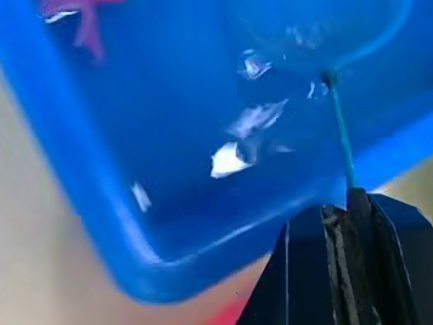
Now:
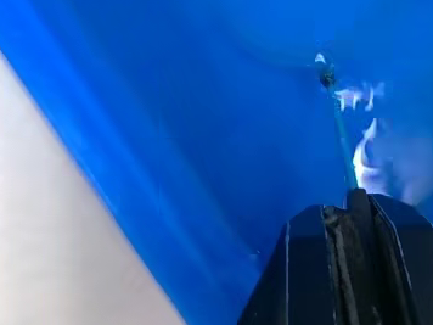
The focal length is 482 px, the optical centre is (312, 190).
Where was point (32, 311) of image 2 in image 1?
out of view
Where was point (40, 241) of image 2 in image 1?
out of view
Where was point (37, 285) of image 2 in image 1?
out of view
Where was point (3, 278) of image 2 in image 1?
out of view
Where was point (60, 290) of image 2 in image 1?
out of view
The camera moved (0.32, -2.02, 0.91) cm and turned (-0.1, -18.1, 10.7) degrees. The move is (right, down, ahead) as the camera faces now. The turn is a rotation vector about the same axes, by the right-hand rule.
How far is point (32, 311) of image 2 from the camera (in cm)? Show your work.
In image 1: out of view, so can't triangulate
Estimated depth ≈ 15.9 cm
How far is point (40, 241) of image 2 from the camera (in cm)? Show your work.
In image 1: out of view, so can't triangulate
Estimated depth ≈ 16.2 cm
